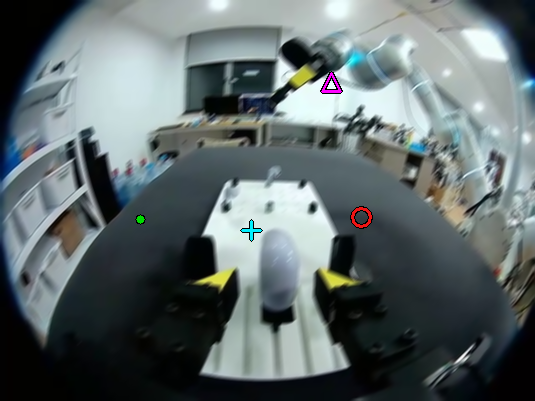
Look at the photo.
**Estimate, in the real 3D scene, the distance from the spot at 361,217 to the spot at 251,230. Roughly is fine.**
around 7 inches

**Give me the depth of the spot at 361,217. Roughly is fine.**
around 10 inches

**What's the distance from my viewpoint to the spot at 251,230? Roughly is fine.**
around 8 inches

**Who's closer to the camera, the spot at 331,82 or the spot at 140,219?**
the spot at 140,219

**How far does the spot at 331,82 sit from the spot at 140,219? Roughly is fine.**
around 120 inches

